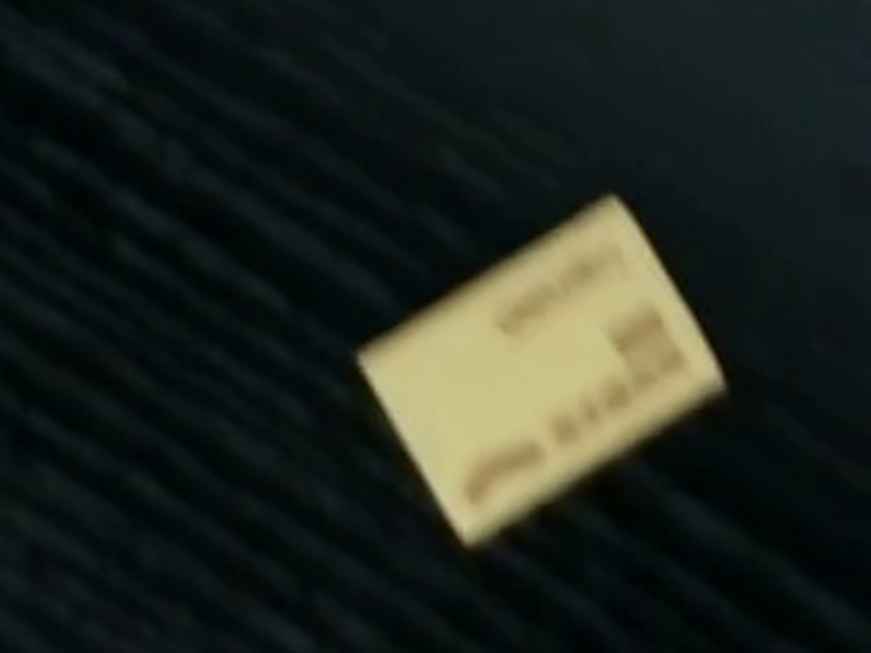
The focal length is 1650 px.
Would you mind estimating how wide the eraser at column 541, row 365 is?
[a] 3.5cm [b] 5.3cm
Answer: a
